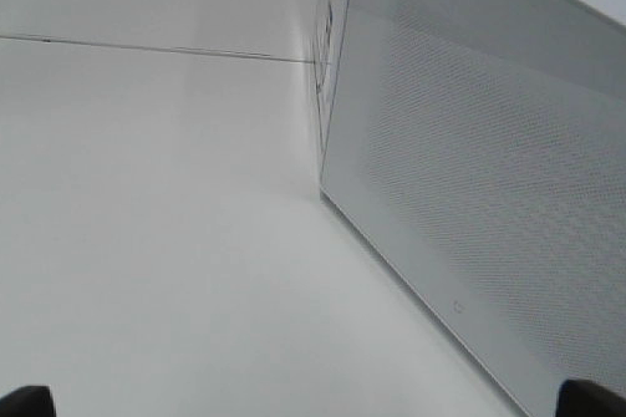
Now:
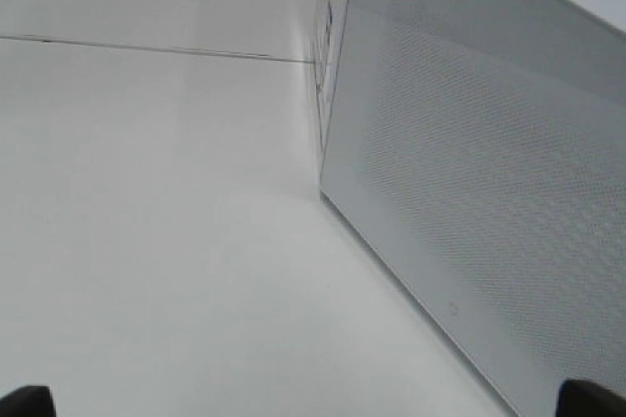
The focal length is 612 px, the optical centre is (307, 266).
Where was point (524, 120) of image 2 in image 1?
[531, 119]
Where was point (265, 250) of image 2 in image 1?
[268, 251]
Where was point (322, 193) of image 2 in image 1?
[323, 193]
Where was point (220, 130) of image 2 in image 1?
[222, 130]
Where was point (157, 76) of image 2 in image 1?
[158, 76]
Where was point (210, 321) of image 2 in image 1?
[214, 323]
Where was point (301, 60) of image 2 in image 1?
[302, 60]
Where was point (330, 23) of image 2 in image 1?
[330, 22]
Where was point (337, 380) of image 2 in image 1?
[342, 381]
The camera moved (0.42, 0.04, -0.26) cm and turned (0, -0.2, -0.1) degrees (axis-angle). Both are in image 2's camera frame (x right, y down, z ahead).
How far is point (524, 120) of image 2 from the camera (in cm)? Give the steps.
Match in image 1: (531, 119)
Lens distortion: small
With the camera's turn undone = (531, 119) rotated by (0, 0.2, 0.1) degrees = (534, 119)
Shift in x = 534 − 524 = 10 px
Pixels from centre = 534 − 307 = 227 px
Depth = (focal length × move right − pixels from centre × move ahead) ÷ shift = (612 × 0.42 − 227 × (-0.26)) ÷ 10 = (257.04 − (-59.02)) ÷ 10 = 316.06 ÷ 10 = 31.6 cm
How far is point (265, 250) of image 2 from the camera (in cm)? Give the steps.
Match in image 1: (268, 251)
Lens distortion: small
With the camera's turn undone = (268, 251) rotated by (0, 0.2, 0.1) degrees = (270, 251)
Shift in x = 270 − 265 = 5 px, too small to triangulate
Depth by eye ≈ 48.7 cm
